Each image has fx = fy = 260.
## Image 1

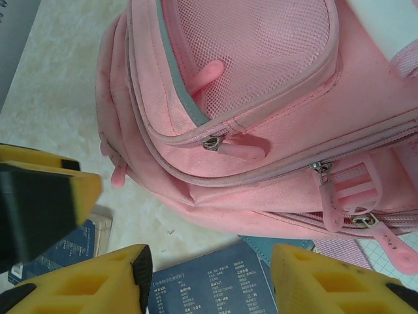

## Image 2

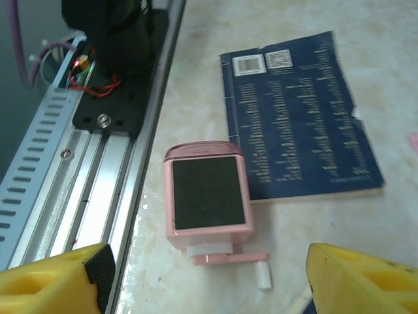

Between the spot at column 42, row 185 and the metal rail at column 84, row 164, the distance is 4.2 centimetres.
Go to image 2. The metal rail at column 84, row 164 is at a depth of 25.3 centimetres.
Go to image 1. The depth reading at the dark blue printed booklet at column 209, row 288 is 23.5 centimetres.
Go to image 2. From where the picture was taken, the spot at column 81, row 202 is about 23.6 centimetres away.
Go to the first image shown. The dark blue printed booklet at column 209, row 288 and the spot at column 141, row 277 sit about 17.3 centimetres from each other.
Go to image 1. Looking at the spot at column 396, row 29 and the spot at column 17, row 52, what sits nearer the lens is the spot at column 396, row 29.
